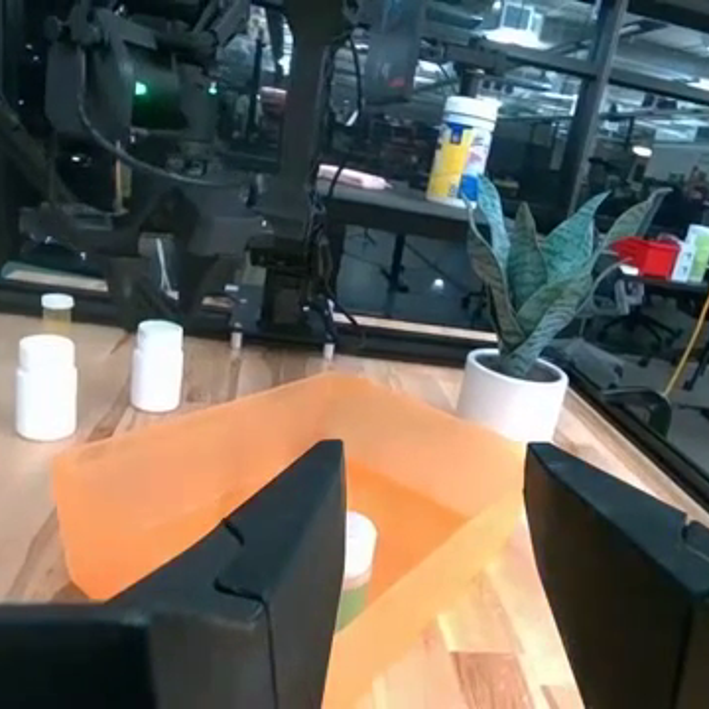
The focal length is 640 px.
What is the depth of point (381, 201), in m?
1.273
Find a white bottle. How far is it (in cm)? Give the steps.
Pixel: (160, 335)
Edge pixels: (132, 367), (182, 367)
Size in pixels = 182 − 132 = 50 px
Real size ≈ 3.9 cm
Depth = focal length × real size ÷ size in pixels = 640 × 3.9 ÷ 50 = 49.9 cm
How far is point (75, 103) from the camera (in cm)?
39.6
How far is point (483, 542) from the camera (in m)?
0.371
